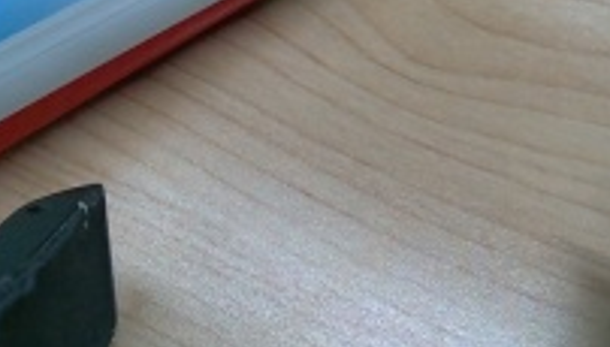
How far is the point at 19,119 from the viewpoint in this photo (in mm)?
107

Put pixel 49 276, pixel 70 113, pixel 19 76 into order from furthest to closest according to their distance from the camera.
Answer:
pixel 70 113 > pixel 19 76 > pixel 49 276

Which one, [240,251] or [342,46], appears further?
[342,46]

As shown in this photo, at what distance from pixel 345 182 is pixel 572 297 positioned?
42 millimetres

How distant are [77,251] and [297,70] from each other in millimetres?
62

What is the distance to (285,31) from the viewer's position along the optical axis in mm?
132

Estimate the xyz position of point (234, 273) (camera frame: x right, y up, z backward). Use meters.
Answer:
(-0.012, -0.016, -0.107)

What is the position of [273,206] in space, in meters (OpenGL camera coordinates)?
(-0.005, -0.006, -0.113)

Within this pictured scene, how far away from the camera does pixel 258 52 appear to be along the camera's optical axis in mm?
130

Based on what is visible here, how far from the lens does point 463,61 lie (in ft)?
0.418

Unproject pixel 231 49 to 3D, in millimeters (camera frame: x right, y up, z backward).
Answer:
(-15, 24, -131)

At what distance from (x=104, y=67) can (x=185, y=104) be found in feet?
0.058

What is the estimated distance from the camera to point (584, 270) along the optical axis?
0.348 feet

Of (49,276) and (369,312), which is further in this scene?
(369,312)

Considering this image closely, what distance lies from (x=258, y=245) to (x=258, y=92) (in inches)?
1.24

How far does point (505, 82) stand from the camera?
0.125 m

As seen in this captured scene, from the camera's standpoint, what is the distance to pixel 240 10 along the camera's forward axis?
0.445 feet

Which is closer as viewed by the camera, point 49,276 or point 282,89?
point 49,276

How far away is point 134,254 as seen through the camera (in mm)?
109

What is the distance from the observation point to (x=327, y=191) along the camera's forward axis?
114mm

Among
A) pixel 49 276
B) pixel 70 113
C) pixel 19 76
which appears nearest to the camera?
pixel 49 276

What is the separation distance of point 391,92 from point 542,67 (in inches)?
1.18

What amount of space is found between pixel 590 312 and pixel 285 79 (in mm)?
67
